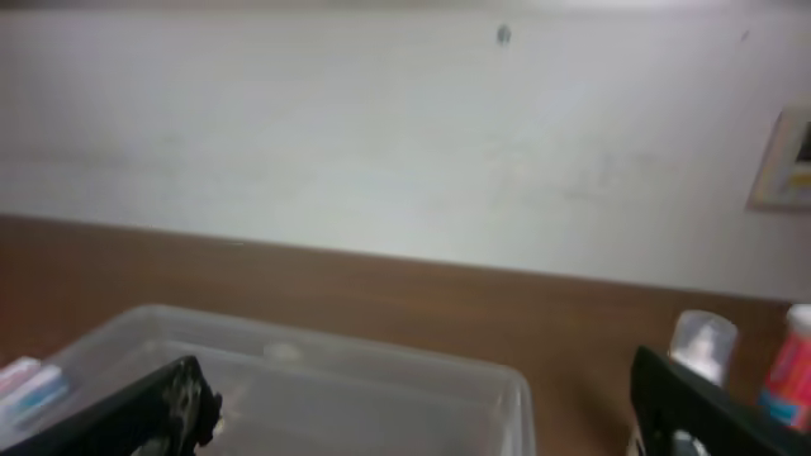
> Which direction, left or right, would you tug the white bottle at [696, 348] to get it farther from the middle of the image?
right
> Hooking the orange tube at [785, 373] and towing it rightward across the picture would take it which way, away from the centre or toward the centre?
away from the centre
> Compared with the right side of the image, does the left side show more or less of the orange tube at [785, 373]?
less
